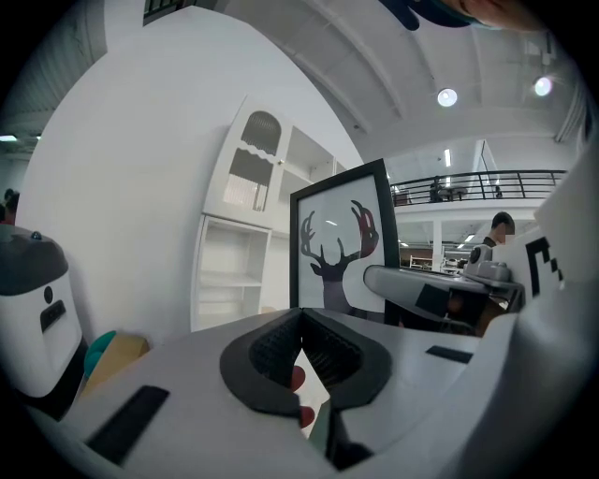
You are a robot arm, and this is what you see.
**Question:** What depth would a depth sensor at the camera report for the spot at pixel (395, 255)?
**Answer:** About 12.5 cm

**Question:** Say which is nearer to the lens: the spot at pixel (337, 334) or the spot at pixel (394, 319).
**Answer:** The spot at pixel (337, 334)

**Question:** Please report the distance between the lens and the spot at pixel (259, 284).
**Answer:** About 60.2 cm

